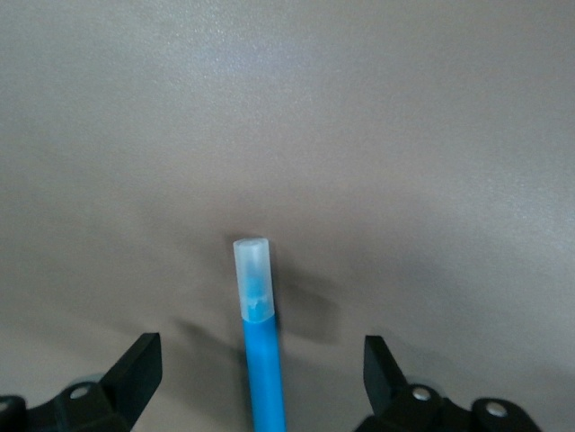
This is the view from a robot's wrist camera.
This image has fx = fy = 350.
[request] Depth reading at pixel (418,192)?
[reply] roughly 155 millimetres
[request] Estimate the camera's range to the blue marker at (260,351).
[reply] roughly 161 millimetres
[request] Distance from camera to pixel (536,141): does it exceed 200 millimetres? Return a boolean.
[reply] false
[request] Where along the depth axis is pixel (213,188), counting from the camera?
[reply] roughly 158 millimetres
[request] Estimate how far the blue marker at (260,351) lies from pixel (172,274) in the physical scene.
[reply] roughly 55 millimetres
